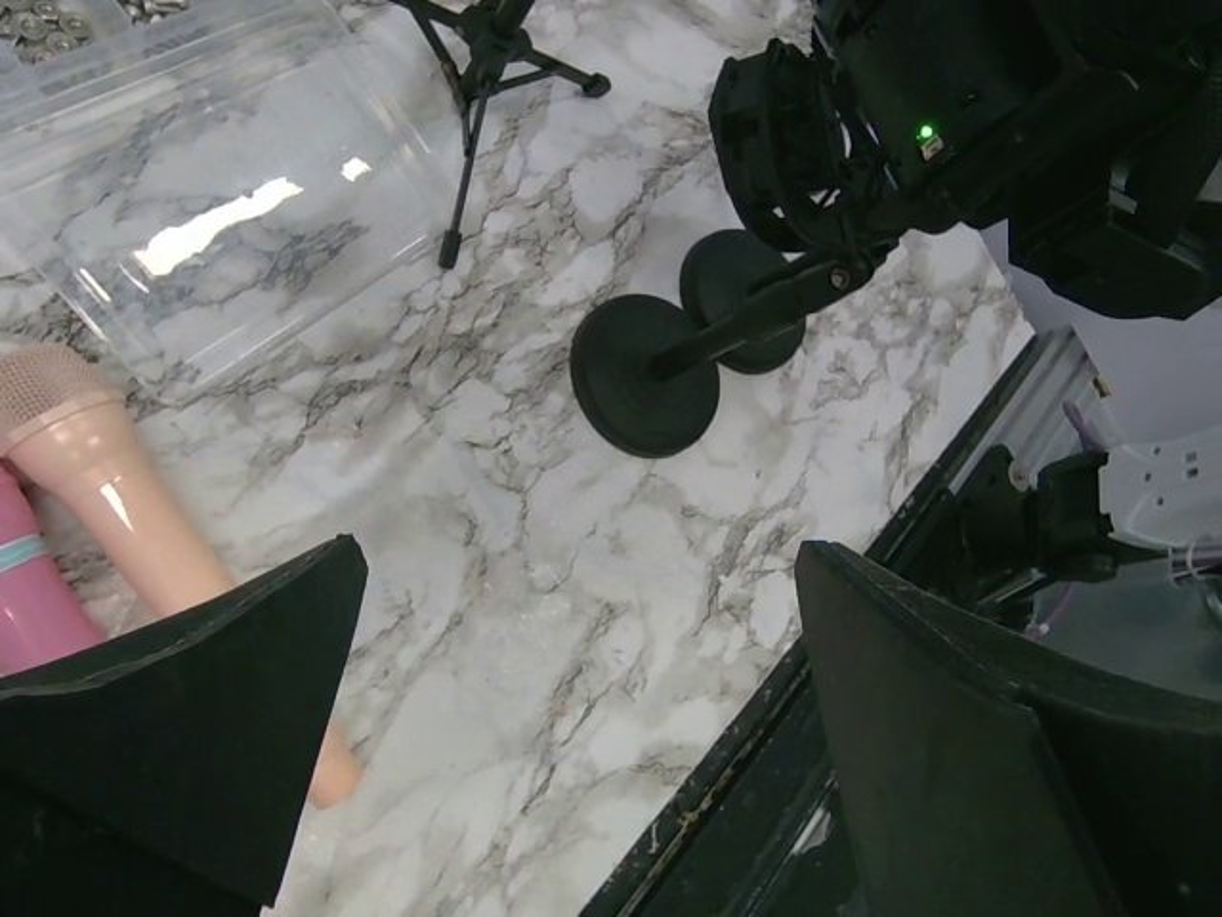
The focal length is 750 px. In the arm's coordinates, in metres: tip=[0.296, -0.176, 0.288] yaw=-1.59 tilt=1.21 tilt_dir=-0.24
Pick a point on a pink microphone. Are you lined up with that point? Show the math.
Pink microphone: pixel (65, 425)
Where the gripper would land if lowered straight down: (337, 631)
Offset right in the picture ≈ -0.120 m
Offset up in the picture ≈ 0.074 m
Picture right, in the arm's axes = (cos(yaw), sin(yaw)) = (cos(-1.59), sin(-1.59)) = (-0.019, -1.000)
Picture up, in the arm's axes = (-sin(yaw), cos(yaw)) = (1.000, -0.019)
Move = offset right × picture right + offset up × picture up = -0.120 × (-0.019, -1.000) + 0.074 × (1.000, -0.019) = (0.076, 0.119) m
New position = tip + move = (0.296, -0.176) + (0.076, 0.119) = (0.372, -0.057) m
Length of the move = √(0.076² + 0.119²) = 0.141 m
Lined up (within 0.02 m)? 0.141 ≥ 0.02, so no
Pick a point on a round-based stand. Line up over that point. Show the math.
Round-based stand: pixel (646, 415)
Where the gripper would land if lowered straight down: (337, 631)
Offset right in the picture ≈ 0.169 m
Offset up in the picture ≈ 0.138 m
Picture right, in the arm's axes = (cos(yaw), sin(yaw)) = (cos(-1.59), sin(-1.59)) = (-0.019, -1.000)
Picture up, in the arm's axes = (-sin(yaw), cos(yaw)) = (1.000, -0.019)
Move = offset right × picture right + offset up × picture up = 0.169 × (-0.019, -1.000) + 0.138 × (1.000, -0.019) = (0.135, -0.172) m
New position = tip + move = (0.296, -0.176) + (0.135, -0.172) = (0.431, -0.348) m
Length of the move = √(0.135² + (-0.172)²) = 0.219 m
Lined up before moving (within 0.02 m)? 0.219 ≥ 0.02, so no
